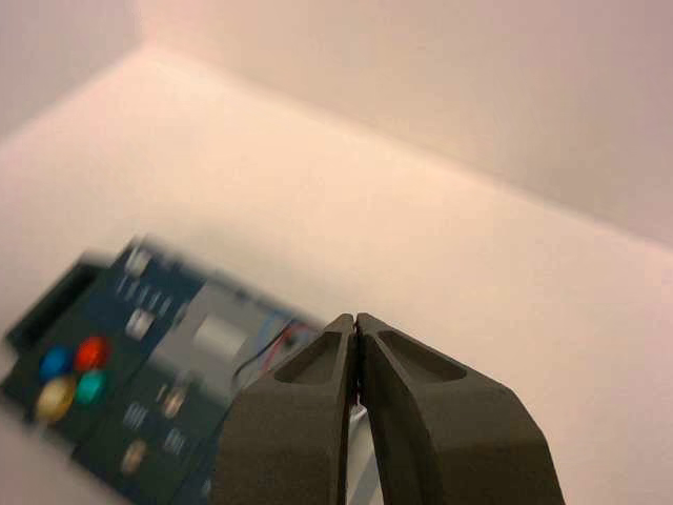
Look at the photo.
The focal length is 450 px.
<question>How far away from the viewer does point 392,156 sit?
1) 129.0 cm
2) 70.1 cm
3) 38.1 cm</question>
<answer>2</answer>
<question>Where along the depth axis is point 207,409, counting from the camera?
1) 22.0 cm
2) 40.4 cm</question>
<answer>2</answer>
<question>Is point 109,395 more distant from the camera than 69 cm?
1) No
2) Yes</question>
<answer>1</answer>
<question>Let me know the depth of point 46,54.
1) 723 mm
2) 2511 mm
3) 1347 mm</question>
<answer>1</answer>
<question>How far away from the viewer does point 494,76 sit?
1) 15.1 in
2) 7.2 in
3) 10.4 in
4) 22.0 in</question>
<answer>4</answer>
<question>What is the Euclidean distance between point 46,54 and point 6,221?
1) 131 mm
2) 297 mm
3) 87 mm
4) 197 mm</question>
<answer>2</answer>
